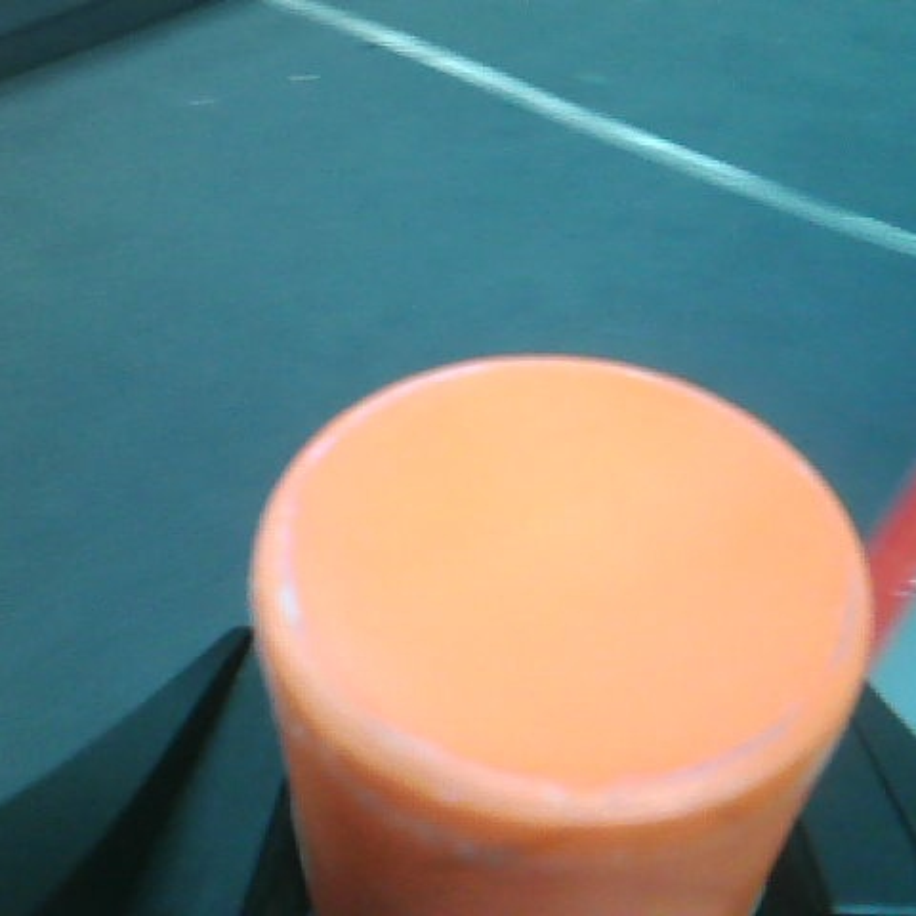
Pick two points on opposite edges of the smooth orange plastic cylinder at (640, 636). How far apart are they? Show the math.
Real span ~ 4.9 cm
Opposite edges: (256, 636), (871, 636)
Span in pixels = 871 - 256 = 615 px
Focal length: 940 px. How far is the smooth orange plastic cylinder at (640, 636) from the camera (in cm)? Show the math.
Distance = focal length * real span / span in pixels = 940 * 4.9 / 615 = 7.5 cm
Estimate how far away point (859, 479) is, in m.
0.56
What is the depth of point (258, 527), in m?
0.53
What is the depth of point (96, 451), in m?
0.57
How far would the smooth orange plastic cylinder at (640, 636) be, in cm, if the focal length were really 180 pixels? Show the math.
Distance = focal length * real span / span in pixels = 180 * 4.9 / 615 = 1.4 cm
